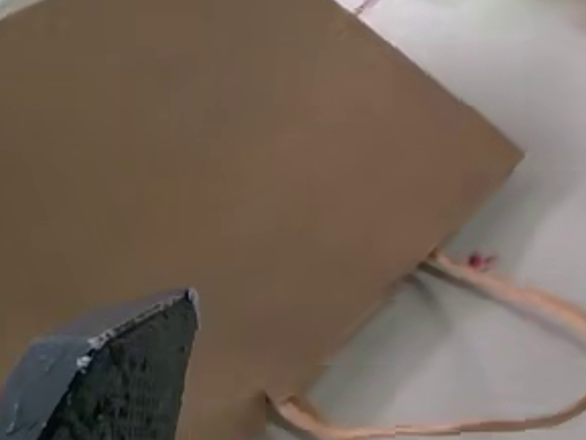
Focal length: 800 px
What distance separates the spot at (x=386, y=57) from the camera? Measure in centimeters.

About 31.1 centimeters from the camera.

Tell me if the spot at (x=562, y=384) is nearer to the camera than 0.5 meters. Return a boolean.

true

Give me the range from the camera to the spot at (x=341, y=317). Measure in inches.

Looks like 9.9 inches.

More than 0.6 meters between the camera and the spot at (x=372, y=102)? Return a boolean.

false

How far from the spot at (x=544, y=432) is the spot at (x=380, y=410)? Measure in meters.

Estimated: 0.048 meters.

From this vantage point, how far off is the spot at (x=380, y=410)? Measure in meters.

The depth is 0.235 meters.

